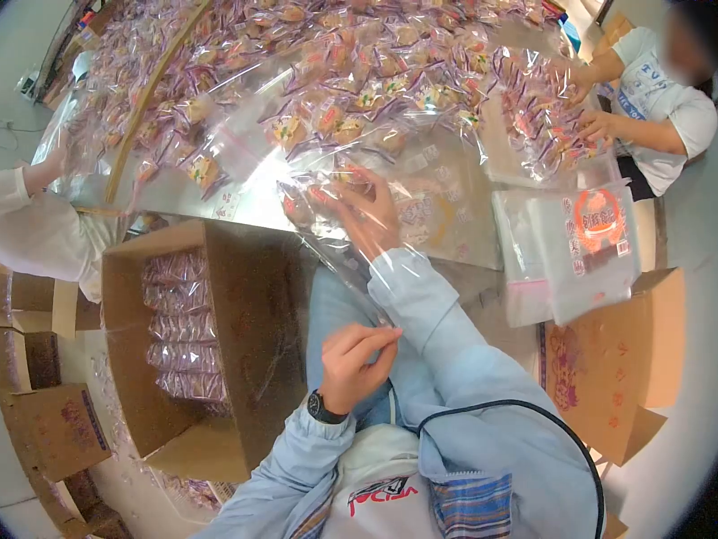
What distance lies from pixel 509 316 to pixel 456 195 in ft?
0.75

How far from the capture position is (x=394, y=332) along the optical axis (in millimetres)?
303

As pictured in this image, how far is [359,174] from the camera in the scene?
1.309 feet

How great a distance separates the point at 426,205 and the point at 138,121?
54.4 centimetres

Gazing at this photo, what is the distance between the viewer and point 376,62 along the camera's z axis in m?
0.43

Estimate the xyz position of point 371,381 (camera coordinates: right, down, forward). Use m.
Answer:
(0.016, 0.129, 0.301)

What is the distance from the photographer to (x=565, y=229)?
0.42 m

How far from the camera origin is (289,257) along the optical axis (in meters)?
1.08

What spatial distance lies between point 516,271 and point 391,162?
0.929ft

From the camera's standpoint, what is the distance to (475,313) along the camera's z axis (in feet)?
3.54

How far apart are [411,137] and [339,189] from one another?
0.19 metres

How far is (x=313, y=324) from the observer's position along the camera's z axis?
0.55m

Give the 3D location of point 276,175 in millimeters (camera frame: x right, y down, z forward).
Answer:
(-150, -172, 470)

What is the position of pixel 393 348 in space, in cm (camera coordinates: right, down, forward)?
(4.1, 9.2, 31.4)

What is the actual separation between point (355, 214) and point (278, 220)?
160mm

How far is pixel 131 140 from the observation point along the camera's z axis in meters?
0.32

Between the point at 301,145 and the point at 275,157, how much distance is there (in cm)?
5.3

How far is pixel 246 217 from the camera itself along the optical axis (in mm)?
469
